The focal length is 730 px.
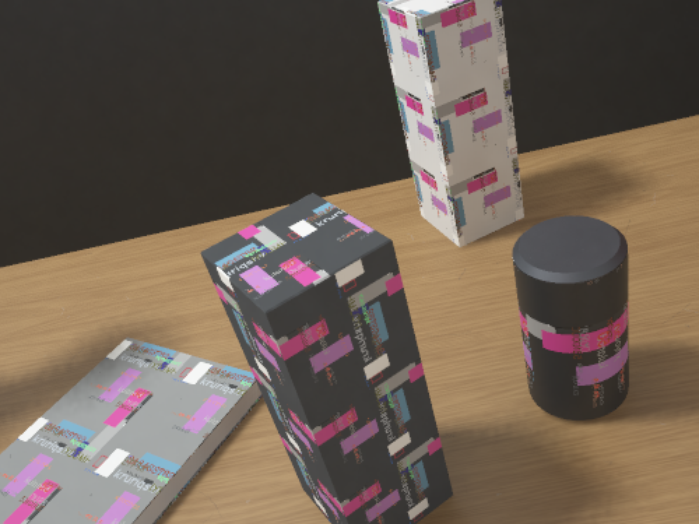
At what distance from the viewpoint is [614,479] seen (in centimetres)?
42.5

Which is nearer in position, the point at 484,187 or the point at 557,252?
the point at 557,252

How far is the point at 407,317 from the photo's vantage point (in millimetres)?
361

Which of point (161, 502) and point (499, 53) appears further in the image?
point (499, 53)

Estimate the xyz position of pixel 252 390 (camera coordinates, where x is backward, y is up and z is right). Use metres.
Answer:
(-0.549, -0.097, -0.073)

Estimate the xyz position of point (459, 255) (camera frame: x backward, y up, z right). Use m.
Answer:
(-0.648, 0.006, 0.098)

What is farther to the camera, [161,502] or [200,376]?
[200,376]

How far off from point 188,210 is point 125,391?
57.0 centimetres

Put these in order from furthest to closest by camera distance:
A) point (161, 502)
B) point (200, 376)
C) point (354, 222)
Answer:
point (200, 376) → point (161, 502) → point (354, 222)

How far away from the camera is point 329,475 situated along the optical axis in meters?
0.375

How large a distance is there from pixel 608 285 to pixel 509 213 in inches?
10.40

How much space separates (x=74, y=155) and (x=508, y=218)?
2.210ft

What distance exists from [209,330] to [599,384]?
1.128 feet

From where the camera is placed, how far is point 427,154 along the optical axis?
636mm

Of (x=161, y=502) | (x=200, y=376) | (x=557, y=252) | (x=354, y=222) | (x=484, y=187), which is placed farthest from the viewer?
(x=484, y=187)

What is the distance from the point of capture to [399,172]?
1.084 metres

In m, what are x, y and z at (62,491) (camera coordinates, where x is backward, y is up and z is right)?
(-0.503, -0.158, -0.197)

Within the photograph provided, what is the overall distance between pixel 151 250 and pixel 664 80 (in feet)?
2.412

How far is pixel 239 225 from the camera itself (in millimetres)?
785

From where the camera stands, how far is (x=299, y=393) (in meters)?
0.341

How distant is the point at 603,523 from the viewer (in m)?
0.405

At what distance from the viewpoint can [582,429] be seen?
0.461 m

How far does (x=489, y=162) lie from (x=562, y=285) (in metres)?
0.246
